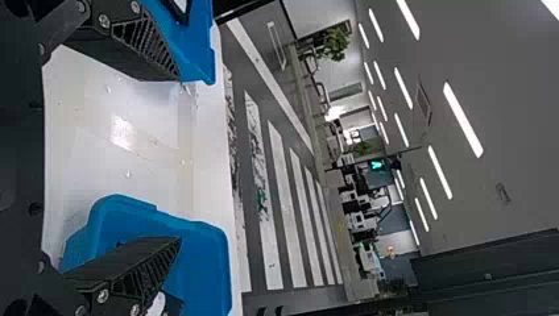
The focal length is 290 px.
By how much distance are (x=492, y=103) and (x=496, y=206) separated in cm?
159.1

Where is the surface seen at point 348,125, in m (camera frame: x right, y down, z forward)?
(1.948, -0.934, 8.632)

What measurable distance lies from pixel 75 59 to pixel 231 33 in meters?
3.640

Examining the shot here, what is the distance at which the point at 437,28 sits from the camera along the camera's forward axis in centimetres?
426.5

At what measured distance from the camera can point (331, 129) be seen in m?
8.594

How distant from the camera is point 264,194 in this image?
3.116 metres

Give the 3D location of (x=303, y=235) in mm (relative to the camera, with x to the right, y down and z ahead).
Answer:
(290, 1147, 4182)

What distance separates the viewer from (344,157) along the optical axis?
827.3 centimetres

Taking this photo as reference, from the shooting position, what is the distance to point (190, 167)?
56.7cm

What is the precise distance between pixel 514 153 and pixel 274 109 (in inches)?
127.40

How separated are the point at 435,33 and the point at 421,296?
428.6 cm

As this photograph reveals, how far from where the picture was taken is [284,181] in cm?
404.2

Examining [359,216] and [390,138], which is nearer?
[390,138]

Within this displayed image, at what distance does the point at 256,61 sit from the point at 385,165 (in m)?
4.441

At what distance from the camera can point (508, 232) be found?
3881mm

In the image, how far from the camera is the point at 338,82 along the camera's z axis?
8.566 meters

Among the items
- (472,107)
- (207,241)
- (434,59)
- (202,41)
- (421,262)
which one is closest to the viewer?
(207,241)

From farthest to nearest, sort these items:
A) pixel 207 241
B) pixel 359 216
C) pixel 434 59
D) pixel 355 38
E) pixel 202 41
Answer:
pixel 359 216
pixel 355 38
pixel 434 59
pixel 202 41
pixel 207 241

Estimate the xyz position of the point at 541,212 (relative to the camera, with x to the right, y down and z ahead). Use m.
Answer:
(2.732, 0.596, 3.019)

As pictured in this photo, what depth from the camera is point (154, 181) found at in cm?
45.8

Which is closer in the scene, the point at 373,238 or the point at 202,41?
the point at 202,41

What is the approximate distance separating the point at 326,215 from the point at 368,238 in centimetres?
376.5

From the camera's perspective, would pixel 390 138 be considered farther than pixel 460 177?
Yes
